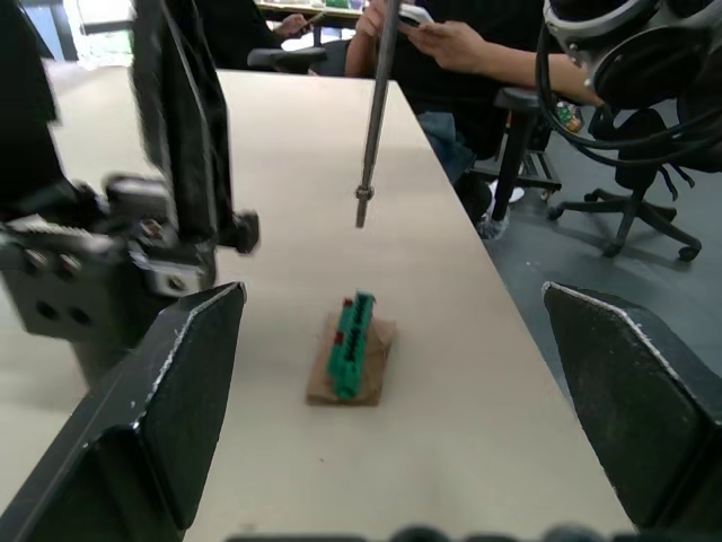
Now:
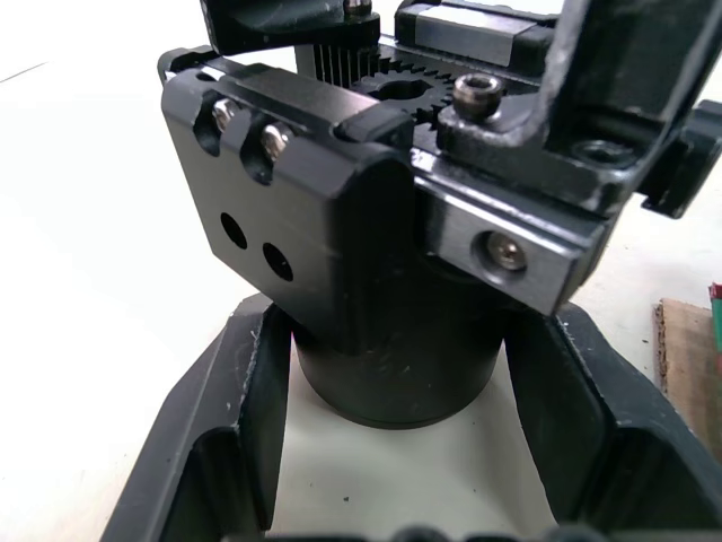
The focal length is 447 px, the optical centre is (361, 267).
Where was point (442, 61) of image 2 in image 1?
[138, 215]
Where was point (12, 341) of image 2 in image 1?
out of view
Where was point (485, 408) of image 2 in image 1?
hidden
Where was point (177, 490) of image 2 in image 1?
on the gripper
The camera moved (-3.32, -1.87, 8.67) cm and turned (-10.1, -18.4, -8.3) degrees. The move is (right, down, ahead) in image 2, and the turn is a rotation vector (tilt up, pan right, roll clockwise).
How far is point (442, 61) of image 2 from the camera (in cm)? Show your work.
Match in image 1: (138, 215)
Lens distortion: small
Without the rotation = (138, 215) rotated by (10.1, 18.4, 8.3) degrees = (306, 121)
Shift in x = 306 - 442 = -136 px
Pixels from centre = 306 - 361 = -55 px
Depth = (focal length * move right - pixels from centre * move ahead) / shift = (447 * (-3.32) - (-55) * 8.67) / (-136) = (-1484.04 - (-476.85)) / (-136) = -1007.19 / (-136) = 7.4 cm
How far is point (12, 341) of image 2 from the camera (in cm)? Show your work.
Match in image 1: out of view, so can't triangulate
Depth ~ 10.7 cm
